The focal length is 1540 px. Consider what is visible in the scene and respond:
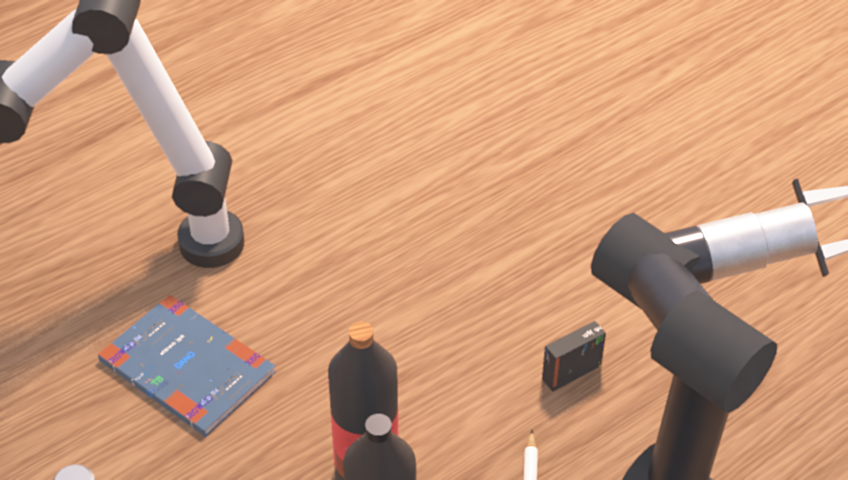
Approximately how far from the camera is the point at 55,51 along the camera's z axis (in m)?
2.042

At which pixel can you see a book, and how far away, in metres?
(187, 364), 2.215 metres

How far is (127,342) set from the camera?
2242mm

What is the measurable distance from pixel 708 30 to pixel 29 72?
1256mm

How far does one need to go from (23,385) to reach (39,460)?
13.6cm

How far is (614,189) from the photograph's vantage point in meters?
2.478

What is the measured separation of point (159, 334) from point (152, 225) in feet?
0.776

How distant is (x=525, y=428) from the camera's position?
2161 mm

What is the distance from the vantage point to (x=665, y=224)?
242.6cm

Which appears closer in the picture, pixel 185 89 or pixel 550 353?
pixel 550 353

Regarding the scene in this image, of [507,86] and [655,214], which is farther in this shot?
[507,86]

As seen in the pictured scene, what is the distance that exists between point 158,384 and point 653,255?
75.7 centimetres

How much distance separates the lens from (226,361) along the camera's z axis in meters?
2.219

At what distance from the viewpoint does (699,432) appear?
5.809ft

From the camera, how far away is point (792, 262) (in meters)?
2.373

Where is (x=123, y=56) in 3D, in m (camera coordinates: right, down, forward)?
(-0.406, -0.248, 2.078)

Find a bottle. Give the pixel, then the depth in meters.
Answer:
[360, 389], 1.903 meters

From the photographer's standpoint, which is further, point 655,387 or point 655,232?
point 655,387

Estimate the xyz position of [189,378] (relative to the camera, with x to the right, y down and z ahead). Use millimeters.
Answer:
(-335, 198, 2198)
